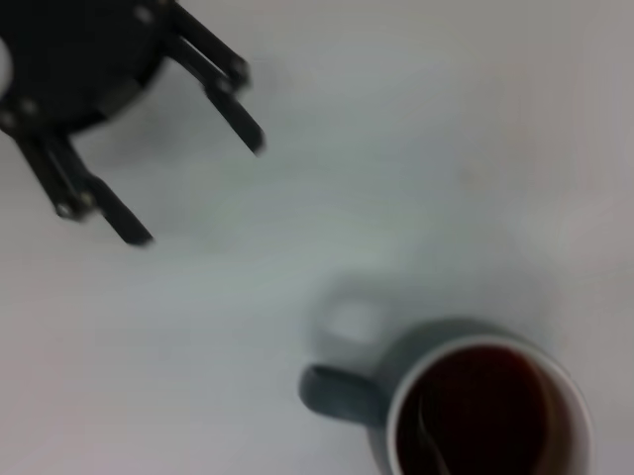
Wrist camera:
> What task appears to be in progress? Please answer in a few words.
Possibly reaching for a mug
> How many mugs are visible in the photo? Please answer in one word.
One
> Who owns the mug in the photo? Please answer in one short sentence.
The photo does not show who owns the mug.
> dist the liquid at (428, 439) to the spot at pixel (215, 406) in centimeters? Number only.
11.1
